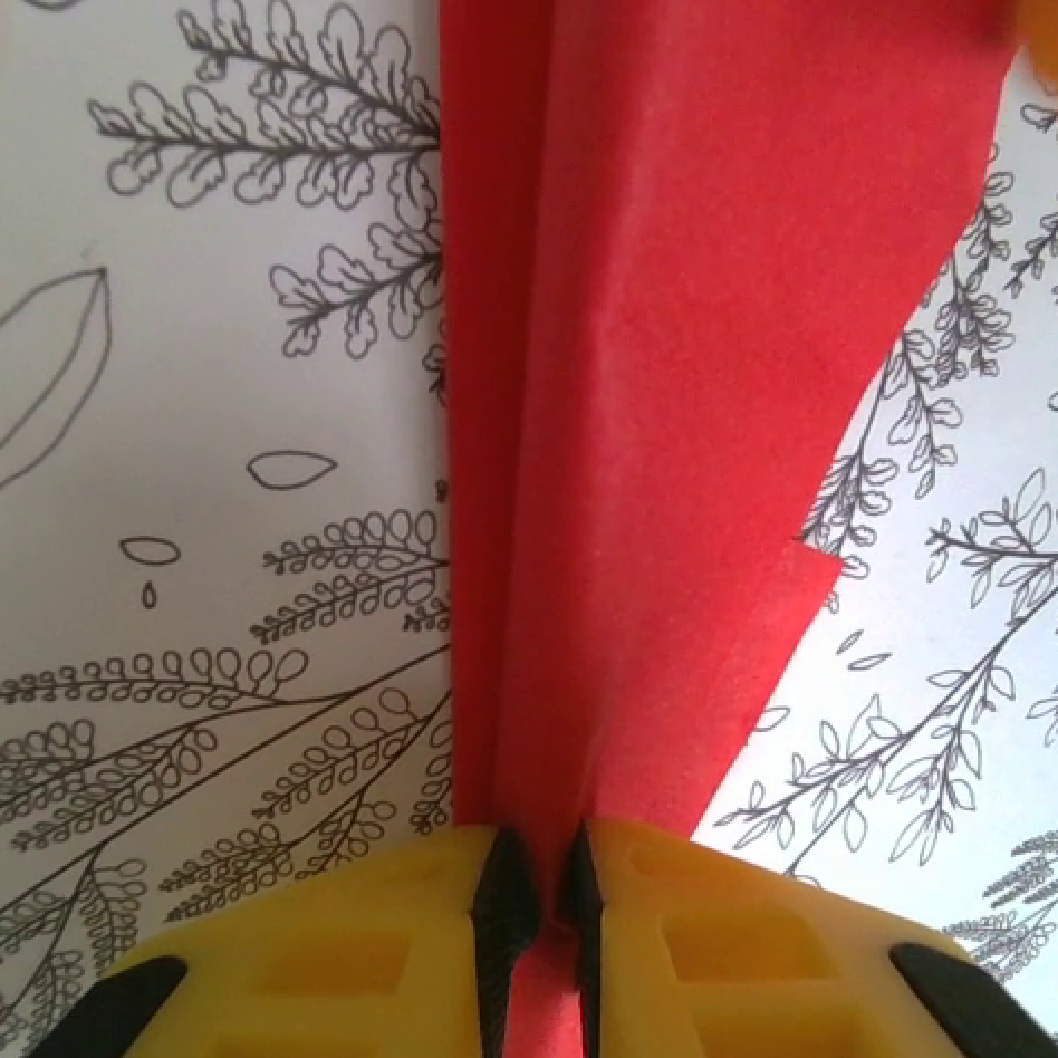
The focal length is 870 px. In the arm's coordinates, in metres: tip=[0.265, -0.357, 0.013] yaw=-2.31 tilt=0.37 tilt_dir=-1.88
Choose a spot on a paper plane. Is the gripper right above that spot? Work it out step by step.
Paper plane: pixel (690, 335)
Going straight down, the gripper lands at: (535, 855)
Gap right in the picture ~ 0.015 m
Gap up in the picture ~ 0.055 m
Picture right, in the arm's axes = (cos(yaw), sin(yaw)) = (cos(-2.31), sin(-2.31)) = (-0.674, -0.739)
Picture up, in the arm's axes = (-sin(yaw), cos(yaw)) = (0.739, -0.674)
Move = gap right * picture right + gap up * picture up = 0.015 * (-0.674, -0.739) + 0.055 * (0.739, -0.674) = (0.031, -0.048) m
Goal = tip + move = (0.265, -0.357) + (0.031, -0.048) = (0.296, -0.405) m
Length of the move = sqrt(0.031**2 + (-0.048)**2) = 0.057 m
Lined up (within 0.02 m)? 0.057 >= 0.02, so no
